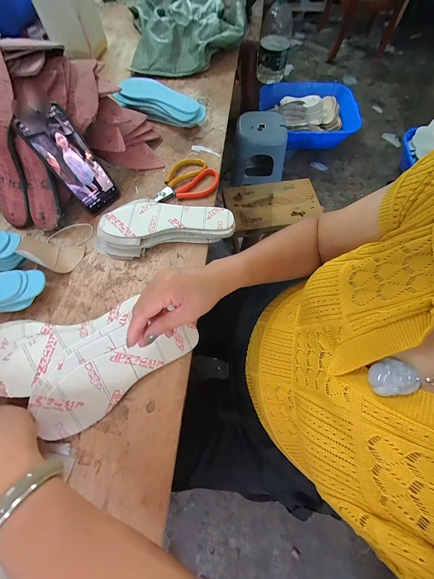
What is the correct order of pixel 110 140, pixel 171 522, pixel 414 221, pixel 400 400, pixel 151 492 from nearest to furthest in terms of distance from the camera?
pixel 400 400, pixel 414 221, pixel 151 492, pixel 110 140, pixel 171 522

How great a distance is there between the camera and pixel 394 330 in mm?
192

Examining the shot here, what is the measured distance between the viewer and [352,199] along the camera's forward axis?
1.382 metres

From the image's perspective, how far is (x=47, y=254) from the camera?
1.324 ft

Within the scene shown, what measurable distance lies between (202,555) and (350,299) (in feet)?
3.496

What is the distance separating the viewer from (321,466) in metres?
0.201

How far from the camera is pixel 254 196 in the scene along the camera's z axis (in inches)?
31.96

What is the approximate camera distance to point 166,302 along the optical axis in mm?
248

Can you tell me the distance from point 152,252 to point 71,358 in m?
0.211

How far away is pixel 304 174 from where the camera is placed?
1.502 metres

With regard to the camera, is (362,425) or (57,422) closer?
(362,425)

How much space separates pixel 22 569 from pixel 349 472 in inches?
10.40

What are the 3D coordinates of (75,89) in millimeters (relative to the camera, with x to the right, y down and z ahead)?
(-252, -356, 409)

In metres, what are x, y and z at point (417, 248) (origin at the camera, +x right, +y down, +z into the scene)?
(0.158, -0.033, 0.180)

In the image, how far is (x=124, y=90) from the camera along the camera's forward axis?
57.2cm

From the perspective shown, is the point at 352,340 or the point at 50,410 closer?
the point at 352,340

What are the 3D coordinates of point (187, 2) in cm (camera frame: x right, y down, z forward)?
(-9.3, -89.8, 71.8)

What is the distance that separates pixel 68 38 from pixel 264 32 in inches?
62.83

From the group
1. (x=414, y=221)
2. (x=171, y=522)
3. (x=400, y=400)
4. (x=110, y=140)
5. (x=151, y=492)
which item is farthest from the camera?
(x=171, y=522)

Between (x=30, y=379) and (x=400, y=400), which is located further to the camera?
(x=30, y=379)

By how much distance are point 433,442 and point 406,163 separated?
1987 millimetres

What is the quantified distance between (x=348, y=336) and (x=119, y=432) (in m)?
0.307

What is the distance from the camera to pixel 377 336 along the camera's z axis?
200mm
